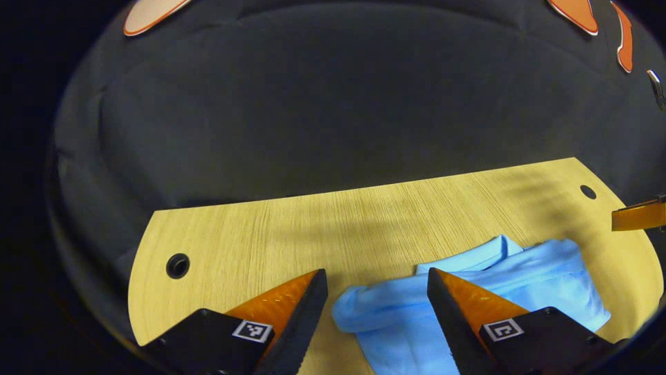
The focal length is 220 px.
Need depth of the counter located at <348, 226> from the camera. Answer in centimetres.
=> 31.0 centimetres
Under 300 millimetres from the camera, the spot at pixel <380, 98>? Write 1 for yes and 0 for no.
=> 1
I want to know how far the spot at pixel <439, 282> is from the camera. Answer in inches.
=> 4.4 inches
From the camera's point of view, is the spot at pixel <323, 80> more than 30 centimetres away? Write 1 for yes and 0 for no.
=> 0
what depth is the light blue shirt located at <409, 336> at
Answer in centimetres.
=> 16.6 centimetres
